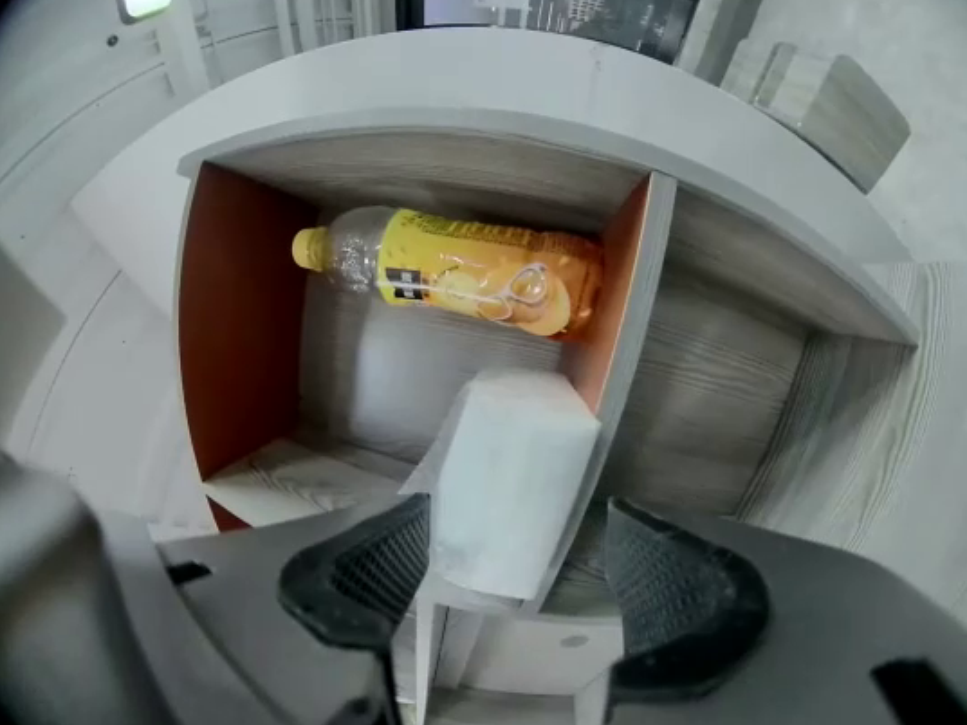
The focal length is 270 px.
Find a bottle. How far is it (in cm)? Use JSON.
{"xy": [529, 280], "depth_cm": 14.0}
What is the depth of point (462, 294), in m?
0.15
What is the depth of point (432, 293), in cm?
15.1
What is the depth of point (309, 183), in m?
0.15
